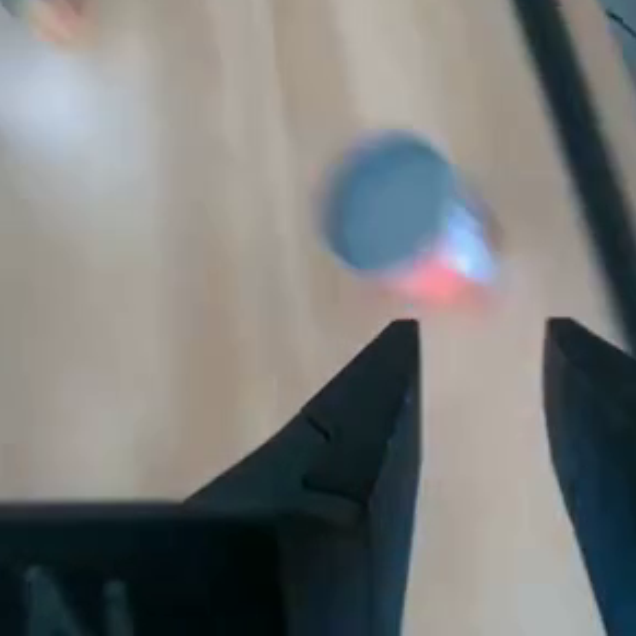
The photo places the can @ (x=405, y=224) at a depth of 0.298 metres.
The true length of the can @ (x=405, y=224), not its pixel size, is 0.087 metres.
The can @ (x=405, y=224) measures 0.057 metres across.
